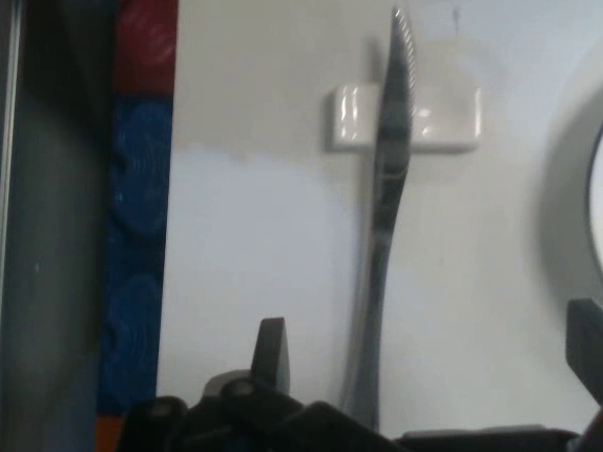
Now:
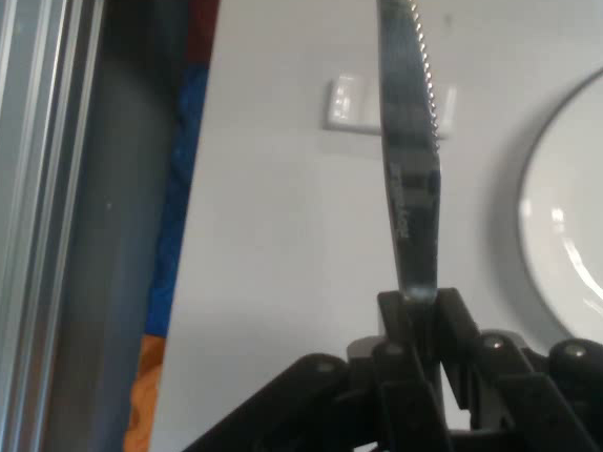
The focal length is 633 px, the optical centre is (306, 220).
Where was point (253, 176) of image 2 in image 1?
[244, 215]
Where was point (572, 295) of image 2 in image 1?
out of view
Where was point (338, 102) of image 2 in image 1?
[344, 117]
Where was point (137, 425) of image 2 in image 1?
out of view
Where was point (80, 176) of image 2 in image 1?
[8, 238]
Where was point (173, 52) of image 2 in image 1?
[100, 83]
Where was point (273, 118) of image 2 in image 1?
[262, 143]
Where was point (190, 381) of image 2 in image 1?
out of view
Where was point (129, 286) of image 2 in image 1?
[73, 361]
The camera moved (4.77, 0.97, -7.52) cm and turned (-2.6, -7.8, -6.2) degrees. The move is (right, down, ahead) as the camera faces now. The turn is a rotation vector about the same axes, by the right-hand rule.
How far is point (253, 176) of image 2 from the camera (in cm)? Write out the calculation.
Match in image 1: (244, 215)
Lens distortion: small
With the camera's turn undone = (244, 215) rotated by (2.6, 7.8, 6.2) degrees = (333, 184)
Shift in x = 333 - 253 = 80 px
Pixels from centre = 333 - 306 = 27 px
Depth = (focal length * move right - pixels from centre * move ahead) / shift = (633 * 4.77 - 27 * (-7.52)) / 80 = (3019.41 - (-203.04)) / 80 = 3222.45 / 80 = 40.3 cm
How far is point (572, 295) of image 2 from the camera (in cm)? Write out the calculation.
Match in image 1: out of view, so can't triangulate
Depth ≈ 34.4 cm
